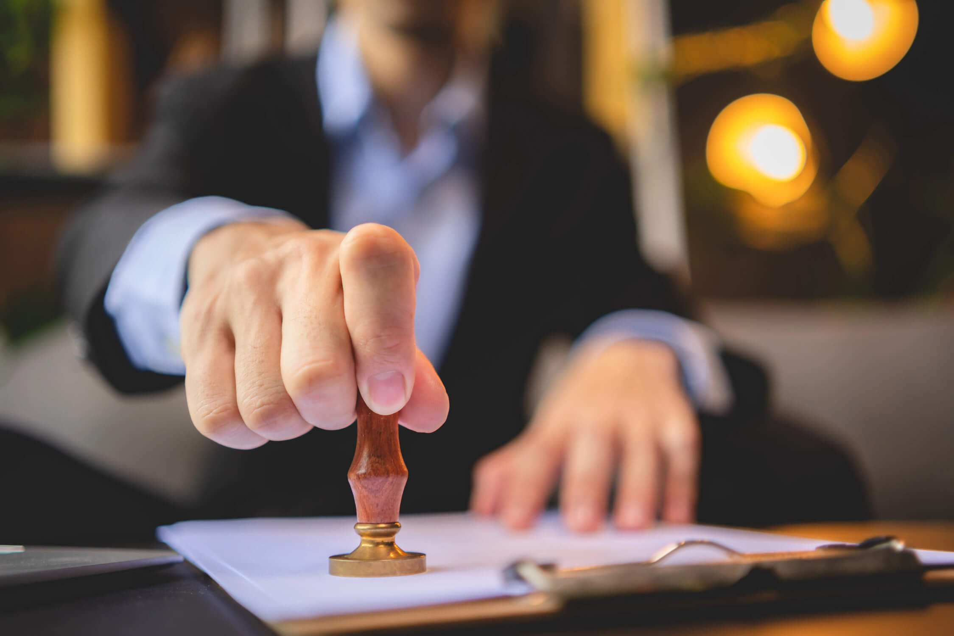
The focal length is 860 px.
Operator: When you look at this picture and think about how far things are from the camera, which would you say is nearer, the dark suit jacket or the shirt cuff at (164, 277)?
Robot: the shirt cuff
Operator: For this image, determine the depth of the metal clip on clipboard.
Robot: 234 millimeters
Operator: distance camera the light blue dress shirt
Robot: 644 millimeters
